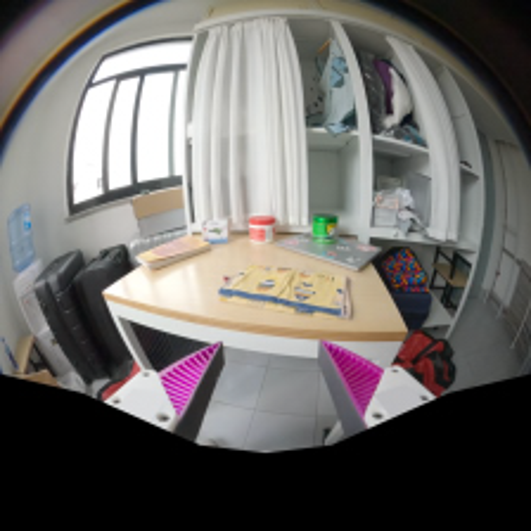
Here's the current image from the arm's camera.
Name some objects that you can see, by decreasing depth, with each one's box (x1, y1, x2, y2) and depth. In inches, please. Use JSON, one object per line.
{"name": "black suitcase", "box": [130, 322, 209, 372], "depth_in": 39.4}
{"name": "cardboard box", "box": [130, 187, 185, 220], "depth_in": 38.4}
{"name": "black suitcase", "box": [375, 247, 431, 330], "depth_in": 32.1}
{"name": "black suitcase", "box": [73, 244, 133, 379], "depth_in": 31.3}
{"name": "white curtain", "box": [192, 19, 308, 225], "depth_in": 30.1}
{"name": "red and white jar", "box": [249, 216, 275, 244], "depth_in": 28.6}
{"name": "green container", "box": [313, 213, 337, 242], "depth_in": 25.9}
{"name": "gray laptop", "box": [275, 235, 382, 270], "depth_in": 22.8}
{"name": "yellow folded cloth", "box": [220, 266, 351, 318], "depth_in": 17.0}

